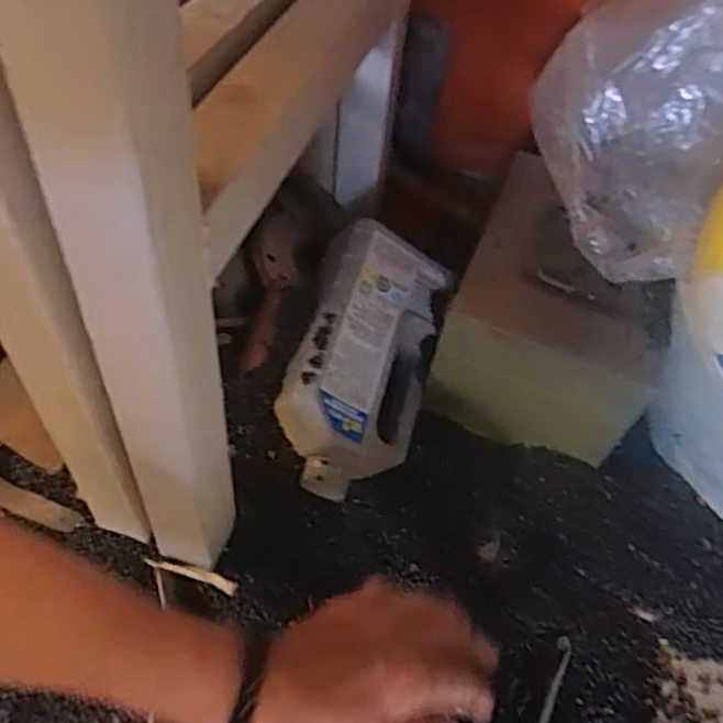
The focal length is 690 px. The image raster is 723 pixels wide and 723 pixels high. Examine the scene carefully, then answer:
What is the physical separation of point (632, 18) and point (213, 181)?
0.321 meters

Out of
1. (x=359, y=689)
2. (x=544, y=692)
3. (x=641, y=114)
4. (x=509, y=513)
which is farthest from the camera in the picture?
(x=509, y=513)

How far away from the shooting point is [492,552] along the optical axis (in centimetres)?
50.0

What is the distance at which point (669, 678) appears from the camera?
46.1 cm

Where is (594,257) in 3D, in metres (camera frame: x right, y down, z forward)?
(0.159, -0.071, 0.468)

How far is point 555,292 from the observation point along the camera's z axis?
50.9 centimetres

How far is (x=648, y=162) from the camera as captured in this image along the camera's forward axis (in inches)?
18.56

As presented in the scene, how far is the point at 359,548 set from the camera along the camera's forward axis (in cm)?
48.6

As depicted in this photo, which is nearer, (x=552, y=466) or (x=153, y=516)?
(x=153, y=516)

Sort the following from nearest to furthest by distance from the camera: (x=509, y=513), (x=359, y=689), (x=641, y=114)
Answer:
1. (x=359, y=689)
2. (x=641, y=114)
3. (x=509, y=513)

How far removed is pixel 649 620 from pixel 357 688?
26.0cm

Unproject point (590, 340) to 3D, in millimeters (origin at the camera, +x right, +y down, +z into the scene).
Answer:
(162, -15, 487)

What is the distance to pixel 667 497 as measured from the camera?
1.730 feet

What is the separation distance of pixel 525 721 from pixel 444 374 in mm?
240

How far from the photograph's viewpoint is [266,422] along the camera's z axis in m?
0.502

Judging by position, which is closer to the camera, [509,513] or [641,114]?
[641,114]

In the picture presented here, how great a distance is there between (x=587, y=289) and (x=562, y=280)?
19 mm

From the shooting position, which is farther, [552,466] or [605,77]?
[552,466]

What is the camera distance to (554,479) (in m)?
0.535

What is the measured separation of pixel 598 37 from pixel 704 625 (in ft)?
1.340

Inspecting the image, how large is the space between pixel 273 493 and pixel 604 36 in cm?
38.6

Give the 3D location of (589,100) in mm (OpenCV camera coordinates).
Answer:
(155, -177, 466)

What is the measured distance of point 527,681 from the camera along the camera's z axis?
1.375ft
